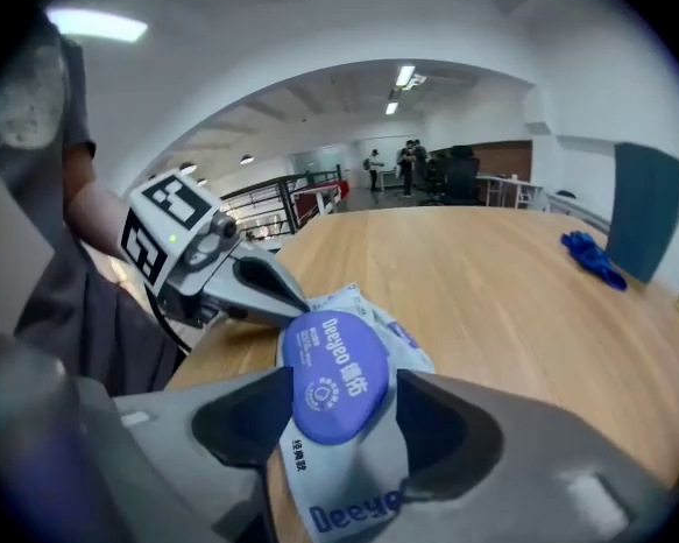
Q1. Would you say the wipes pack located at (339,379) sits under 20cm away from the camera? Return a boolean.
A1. true

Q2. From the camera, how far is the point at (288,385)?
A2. 8.6cm

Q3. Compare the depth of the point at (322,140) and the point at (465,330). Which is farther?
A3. the point at (322,140)

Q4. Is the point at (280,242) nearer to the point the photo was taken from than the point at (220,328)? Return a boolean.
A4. false

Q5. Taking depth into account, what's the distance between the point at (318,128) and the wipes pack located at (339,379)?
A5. 635.4cm

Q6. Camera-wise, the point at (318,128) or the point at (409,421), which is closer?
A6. the point at (409,421)

